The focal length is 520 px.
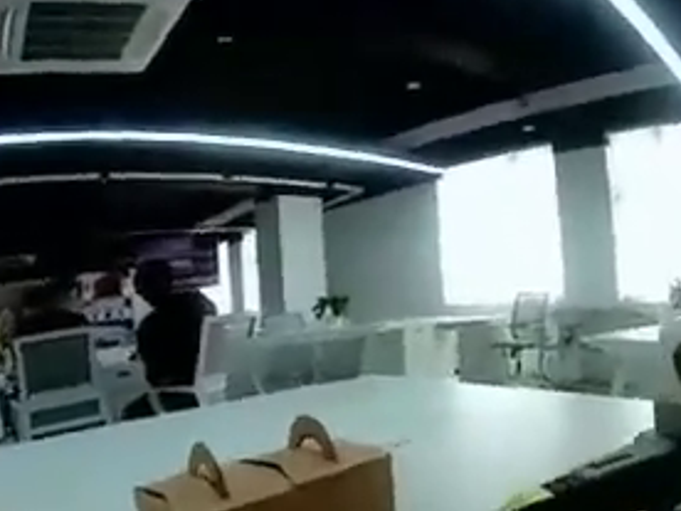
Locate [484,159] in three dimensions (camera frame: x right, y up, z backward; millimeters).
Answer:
(1541, 1106, -5512)

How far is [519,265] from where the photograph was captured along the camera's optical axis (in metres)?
5.132

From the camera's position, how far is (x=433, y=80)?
12.956 feet

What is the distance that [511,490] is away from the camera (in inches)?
19.33

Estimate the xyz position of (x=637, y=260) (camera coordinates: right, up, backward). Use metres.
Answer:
(2.687, 0.099, -4.230)

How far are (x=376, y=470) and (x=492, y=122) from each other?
15.520 ft

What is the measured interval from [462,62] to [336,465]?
12.380 feet

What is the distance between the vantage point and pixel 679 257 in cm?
393.6

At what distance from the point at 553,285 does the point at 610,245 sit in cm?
71.7

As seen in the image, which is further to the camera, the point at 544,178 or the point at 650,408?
the point at 544,178

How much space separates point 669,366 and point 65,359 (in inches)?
106.00

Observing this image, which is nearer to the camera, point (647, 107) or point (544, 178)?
point (647, 107)

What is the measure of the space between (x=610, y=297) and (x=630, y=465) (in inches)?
189.18

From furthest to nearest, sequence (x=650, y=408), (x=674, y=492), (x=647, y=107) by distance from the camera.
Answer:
(x=647, y=107) > (x=650, y=408) > (x=674, y=492)

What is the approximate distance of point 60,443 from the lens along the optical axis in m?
0.857

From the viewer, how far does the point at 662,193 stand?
4079 mm

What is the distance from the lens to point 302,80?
12.298ft

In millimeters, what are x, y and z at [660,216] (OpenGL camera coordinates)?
(2836, 528, -4089)

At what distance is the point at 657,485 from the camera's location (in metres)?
0.210

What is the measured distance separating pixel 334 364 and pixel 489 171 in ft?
14.743

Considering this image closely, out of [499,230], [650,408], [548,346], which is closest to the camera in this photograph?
[650,408]

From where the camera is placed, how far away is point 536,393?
98.9 centimetres

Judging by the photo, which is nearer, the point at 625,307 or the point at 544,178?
the point at 625,307
